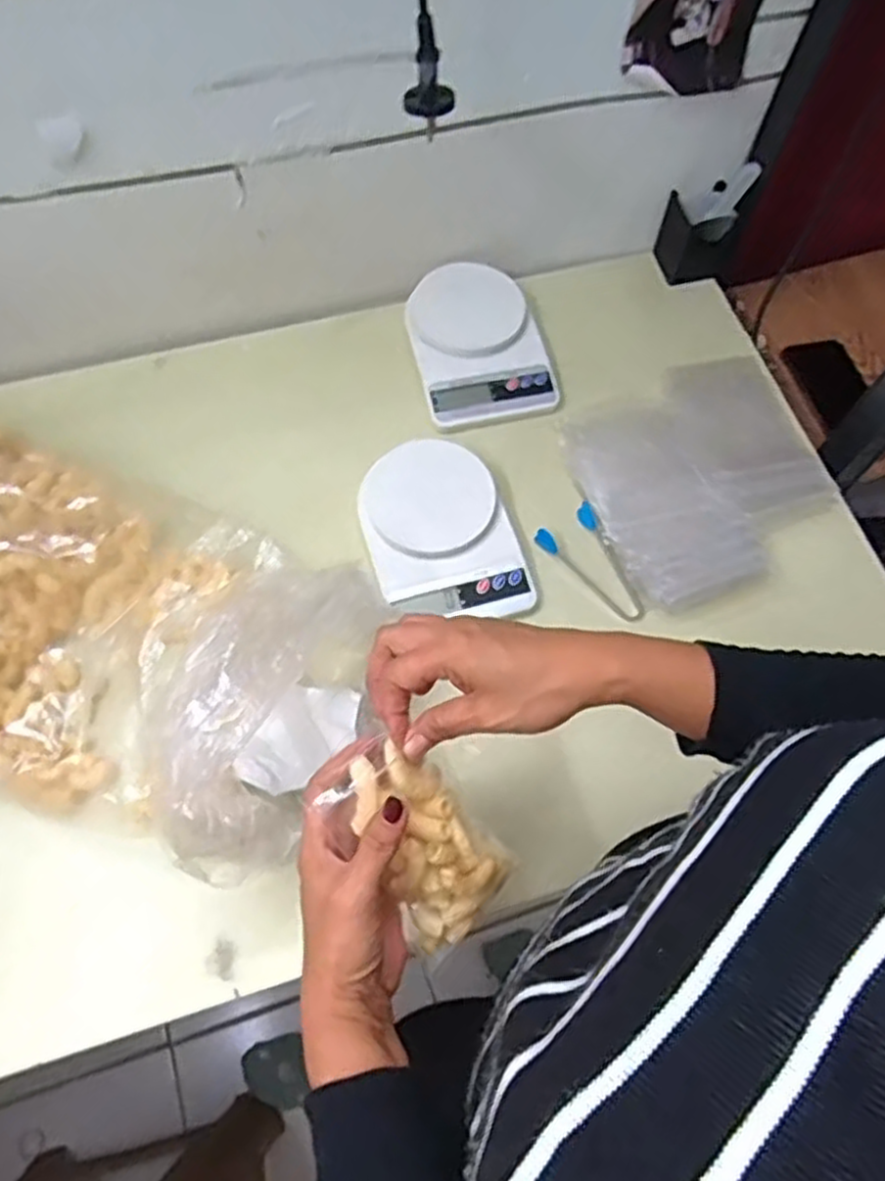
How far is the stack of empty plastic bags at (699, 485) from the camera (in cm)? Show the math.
Edges: (603, 543), (802, 434)
Physical size ≈ 21.1 cm
Size in the image = √((802 − 603)² + (543 − 434)²) = 227 px
Focal length ≈ 780 px
Depth = focal length × physical size / size in the image = 780 × 21.1 / 227 = 72.5 cm
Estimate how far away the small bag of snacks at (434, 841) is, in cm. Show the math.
Edges: (352, 758), (470, 931)
Physical size ≈ 12.4 cm
Size in the image = √((470 − 352)² + (931 − 758)²) = 209 px
Depth = focal length × physical size / size in the image = 780 × 12.4 / 209 = 46.3 cm
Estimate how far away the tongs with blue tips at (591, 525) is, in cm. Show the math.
Edges: (577, 511), (640, 620)
Physical size ≈ 11.3 cm
Size in the image = √((640 − 577)² + (620 − 511)²) = 126 px
Depth = focal length × physical size / size in the image = 780 × 11.3 / 126 = 70.0 cm
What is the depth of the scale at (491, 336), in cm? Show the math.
Edges: (453, 263), (499, 421)
Physical size ≈ 16.4 cm
Size in the image = √((499 − 453)² + (421 − 263)²) = 165 px
Depth = focal length × physical size / size in the image = 780 × 16.4 / 165 = 77.5 cm
